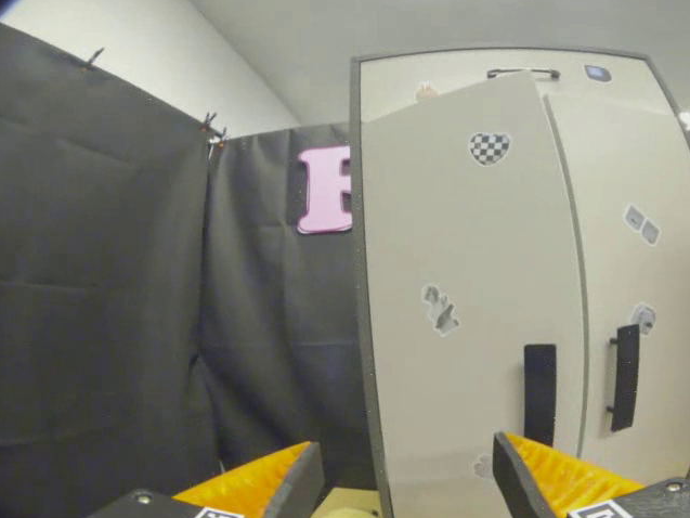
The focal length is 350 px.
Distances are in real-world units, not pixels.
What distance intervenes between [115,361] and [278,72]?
2290 millimetres

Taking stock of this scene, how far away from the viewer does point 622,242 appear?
1.050 ft

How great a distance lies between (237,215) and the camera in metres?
1.069

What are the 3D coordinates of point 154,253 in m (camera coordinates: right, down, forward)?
(-0.533, -0.022, 0.861)

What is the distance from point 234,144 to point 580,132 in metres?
1.129

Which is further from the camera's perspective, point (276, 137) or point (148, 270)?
point (276, 137)

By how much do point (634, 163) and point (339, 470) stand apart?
106.7 cm

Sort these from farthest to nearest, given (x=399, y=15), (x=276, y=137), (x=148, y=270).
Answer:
1. (x=399, y=15)
2. (x=276, y=137)
3. (x=148, y=270)

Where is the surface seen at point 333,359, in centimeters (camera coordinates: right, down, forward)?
(-3.8, 30.7, 90.4)

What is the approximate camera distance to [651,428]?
264mm

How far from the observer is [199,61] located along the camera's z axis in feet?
4.840

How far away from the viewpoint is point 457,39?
1734 mm

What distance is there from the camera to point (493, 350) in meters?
0.351

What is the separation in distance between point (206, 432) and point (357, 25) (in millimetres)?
2362

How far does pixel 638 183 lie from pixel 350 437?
3.056 ft

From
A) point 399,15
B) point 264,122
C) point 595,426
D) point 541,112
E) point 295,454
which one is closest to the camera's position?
point 295,454

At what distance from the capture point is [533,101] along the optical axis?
358 mm

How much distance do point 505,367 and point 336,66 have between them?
241.6cm

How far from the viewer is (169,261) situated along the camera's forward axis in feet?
2.988

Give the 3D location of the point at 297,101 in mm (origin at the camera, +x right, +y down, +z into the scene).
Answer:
(-419, -1419, 2493)

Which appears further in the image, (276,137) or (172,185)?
(276,137)

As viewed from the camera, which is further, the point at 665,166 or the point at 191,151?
the point at 191,151

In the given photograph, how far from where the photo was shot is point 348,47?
6.153 feet
